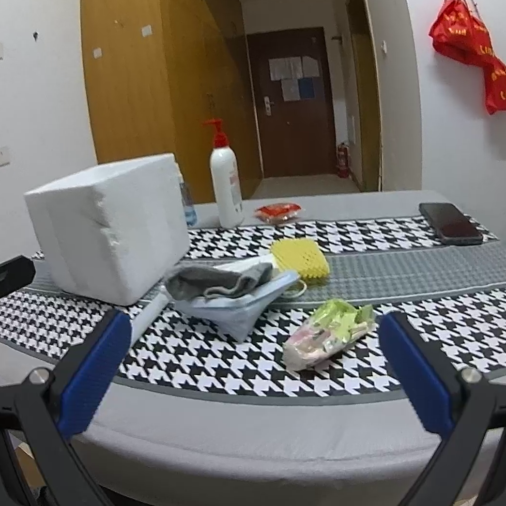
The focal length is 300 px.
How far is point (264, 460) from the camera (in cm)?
15.3
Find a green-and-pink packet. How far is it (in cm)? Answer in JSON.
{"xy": [327, 333], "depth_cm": 22.6}
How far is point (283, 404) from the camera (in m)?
0.198
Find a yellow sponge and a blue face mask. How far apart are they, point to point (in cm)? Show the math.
Yellow sponge: pixel (300, 258), depth: about 37.0 cm
Blue face mask: pixel (239, 309), depth: about 26.0 cm
Gap in the image plane: about 7.9 cm
Depth gap = 37.0 - 26.0 = 11.0 cm
Total distance = sqrt(gap in the image plane^2 + depth gap^2) = sqrt(7.9^2 + 11.0^2) = 13.5 cm
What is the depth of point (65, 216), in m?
0.312
